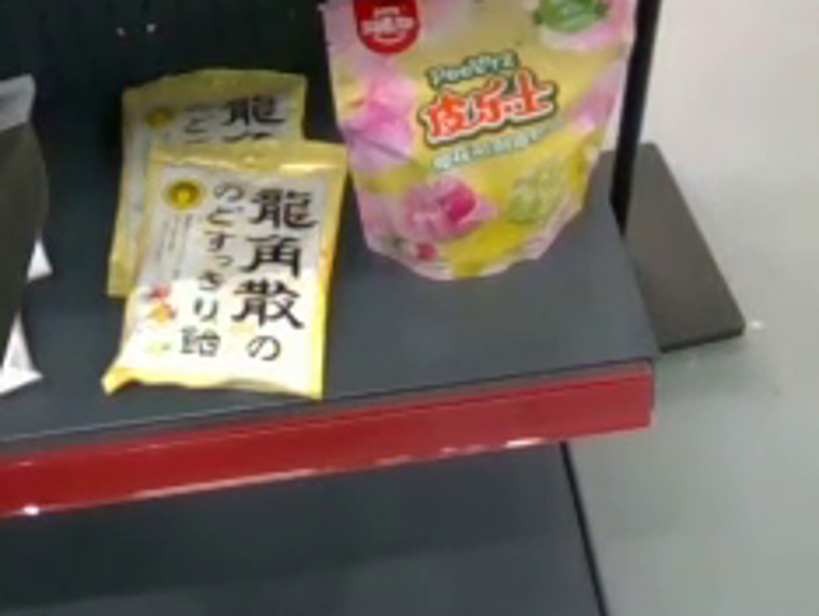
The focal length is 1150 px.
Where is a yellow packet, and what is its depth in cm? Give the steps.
Position in the image: (229, 306)
Opposite edges: (141, 258), (329, 279)
Size in pixels = √((329 − 141)² + (279 − 258)²) = 189 px
True size ≈ 12.1 cm
Depth = focal length × true size ÷ size in pixels = 1150 × 12.1 ÷ 189 = 73.6 cm
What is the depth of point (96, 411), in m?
0.692
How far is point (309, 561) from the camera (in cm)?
105.3
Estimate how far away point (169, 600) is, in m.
1.033
